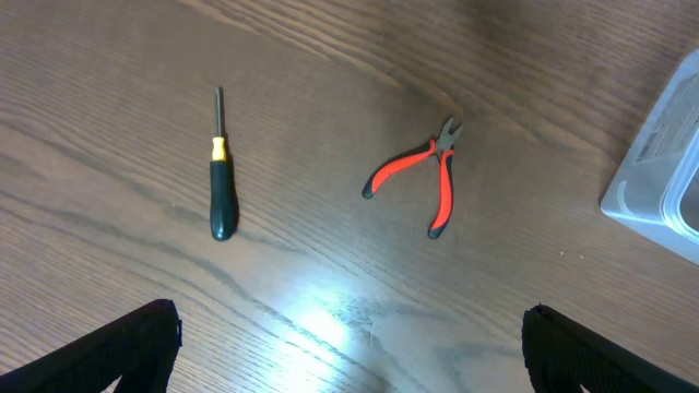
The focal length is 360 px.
Turn this photo 90° to the right: does the pliers seen at (438,146) end up below or above the screwdriver seen at (224,201)? Below
If someone pokes the left side of the screwdriver seen at (224,201) from the camera's perspective, does it slide closer or farther with respect to the pliers seen at (438,146)? Closer
